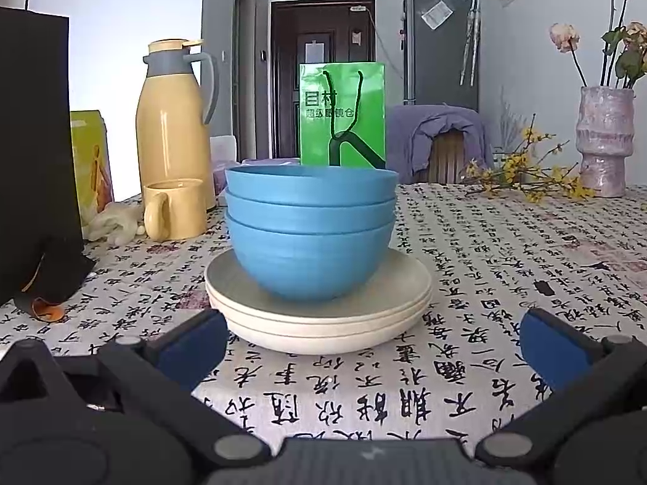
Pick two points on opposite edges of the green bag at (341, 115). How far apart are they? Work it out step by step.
True size ≈ 17.1 cm
Edges: (299, 115), (384, 115)
Size in pixels = 384 - 299 = 85 px
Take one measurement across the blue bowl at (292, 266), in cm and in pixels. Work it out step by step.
True size ≈ 11.6 cm
Edges: (237, 255), (379, 263)
Size in pixels = √((379 - 237)² + (263 - 255)²) = 142 px
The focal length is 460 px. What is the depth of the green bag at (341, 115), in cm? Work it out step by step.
Depth = focal length × true size / size in pixels = 460 × 17.1 / 85 = 92.5 cm
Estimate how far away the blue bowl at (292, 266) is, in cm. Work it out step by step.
Depth = focal length × true size / size in pixels = 460 × 11.6 / 142 = 37.6 cm
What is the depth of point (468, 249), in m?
0.597
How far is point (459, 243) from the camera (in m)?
0.621
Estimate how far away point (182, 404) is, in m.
0.068
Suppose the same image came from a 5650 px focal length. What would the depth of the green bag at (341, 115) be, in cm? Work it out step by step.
Depth = focal length × true size / size in pixels = 5650 × 17.1 / 85 = 1136.6 cm
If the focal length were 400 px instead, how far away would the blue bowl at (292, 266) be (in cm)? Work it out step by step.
Depth = focal length × true size / size in pixels = 400 × 11.6 / 142 = 32.7 cm
